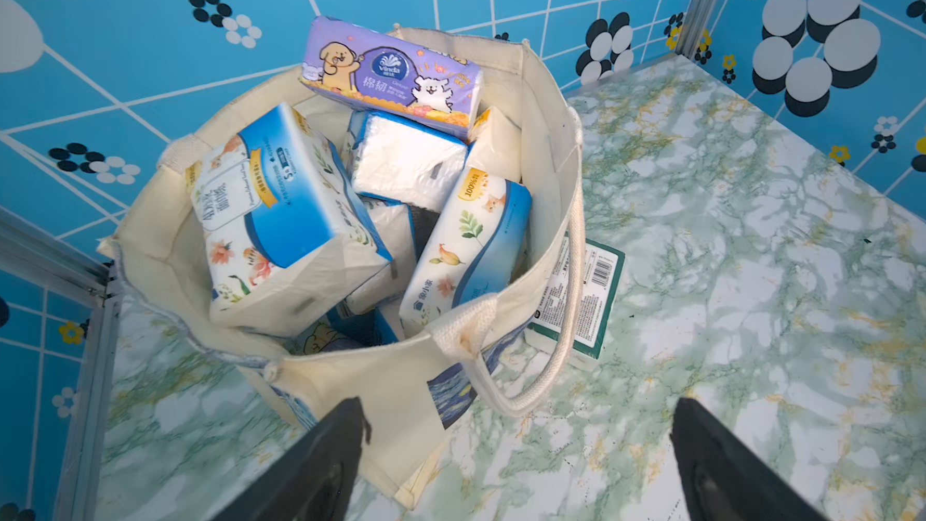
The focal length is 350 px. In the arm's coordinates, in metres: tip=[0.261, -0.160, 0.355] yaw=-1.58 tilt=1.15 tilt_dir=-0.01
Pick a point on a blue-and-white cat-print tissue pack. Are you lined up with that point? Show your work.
Blue-and-white cat-print tissue pack: pixel (294, 246)
Going straight down, the gripper lands at: (510, 492)
Offset right in the picture ≈ -0.129 m
Offset up in the picture ≈ 0.099 m
Picture right, in the arm's axes = (cos(yaw), sin(yaw)) = (cos(-1.58), sin(-1.58)) = (-0.009, -1.000)
Picture up, in the arm's axes = (-sin(yaw), cos(yaw)) = (1.000, -0.009)
Move = offset right × picture right + offset up × picture up = -0.129 × (-0.009, -1.000) + 0.099 × (1.000, -0.009) = (0.100, 0.128) m
New position = tip + move = (0.261, -0.160) + (0.100, 0.128) = (0.361, -0.032) m
Distance to move = √(0.100² + 0.128²) = 0.162 m
Lined up (within 0.02 m)? 0.162 ≥ 0.02, so no
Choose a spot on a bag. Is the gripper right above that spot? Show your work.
Bag: pixel (408, 378)
Going straight down, the gripper lands at: (510, 492)
Offset right in the picture ≈ -0.059 m
Offset up in the picture ≈ 0.040 m
Picture right, in the arm's axes = (cos(yaw), sin(yaw)) = (cos(-1.58), sin(-1.58)) = (-0.009, -1.000)
Picture up, in the arm's axes = (-sin(yaw), cos(yaw)) = (1.000, -0.009)
Move = offset right × picture right + offset up × picture up = -0.059 × (-0.009, -1.000) + 0.040 × (1.000, -0.009) = (0.041, 0.059) m
New position = tip + move = (0.261, -0.160) + (0.041, 0.059) = (0.302, -0.101) m
Distance to move = √(0.041² + 0.059²) = 0.072 m
Lined up (within 0.02 m)? 0.072 ≥ 0.02, so no
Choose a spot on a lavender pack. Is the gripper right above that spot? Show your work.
Lavender pack: pixel (364, 68)
Going straight down, the gripper lands at: (510, 492)
Offset right in the picture ≈ -0.115 m
Offset up in the picture ≈ 0.238 m
Picture right, in the arm's axes = (cos(yaw), sin(yaw)) = (cos(-1.58), sin(-1.58)) = (-0.009, -1.000)
Picture up, in the arm's axes = (-sin(yaw), cos(yaw)) = (1.000, -0.009)
Move = offset right × picture right + offset up × picture up = -0.115 × (-0.009, -1.000) + 0.238 × (1.000, -0.009) = (0.239, 0.113) m
New position = tip + move = (0.261, -0.160) + (0.239, 0.113) = (0.500, -0.047) m
Distance to move = √(0.239² + 0.113²) = 0.264 m
Lined up (within 0.02 m)? 0.264 ≥ 0.02, so no
